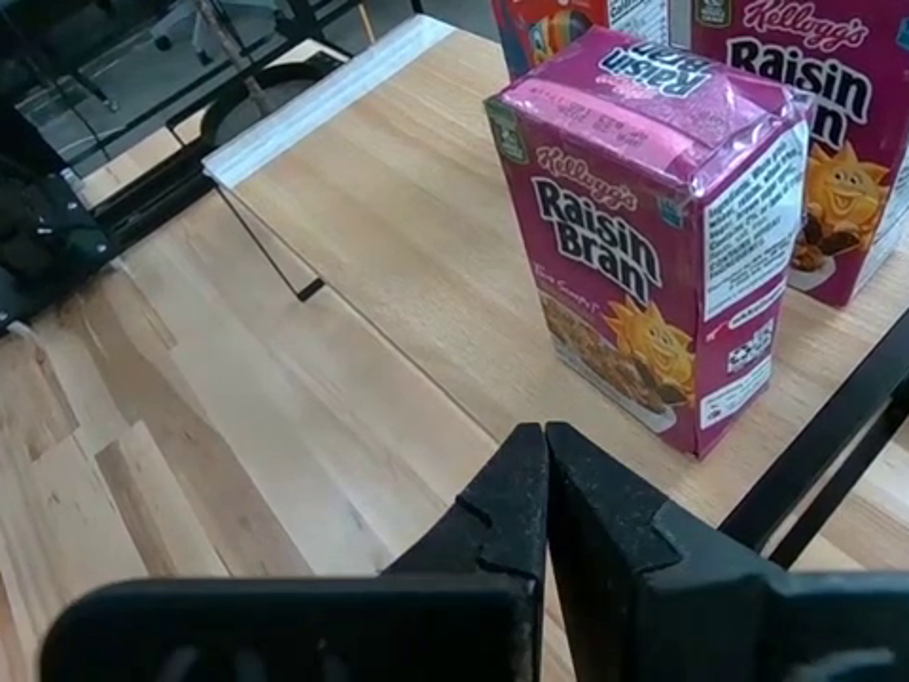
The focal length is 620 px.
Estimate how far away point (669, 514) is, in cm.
7.0
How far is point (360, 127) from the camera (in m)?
0.394
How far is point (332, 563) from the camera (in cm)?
38.8
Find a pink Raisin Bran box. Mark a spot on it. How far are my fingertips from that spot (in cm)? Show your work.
Where the fingertips would meet: pixel (550, 446), depth ≈ 10.9 cm
Pink Raisin Bran box: pixel (654, 141), depth ≈ 13.6 cm
Ahead = object depth - fingertip depth = 13.6 - 10.9 = 2.7 cm
Right of the fingertips ≈ 2.5 cm
Down from the fingertips ≈ -6.3 cm
Distance = sqrt(ahead^2 + right^2 + down^2) = sqrt(2.7^2 + 2.5^2 + (-6.3)^2) = 7.3 cm
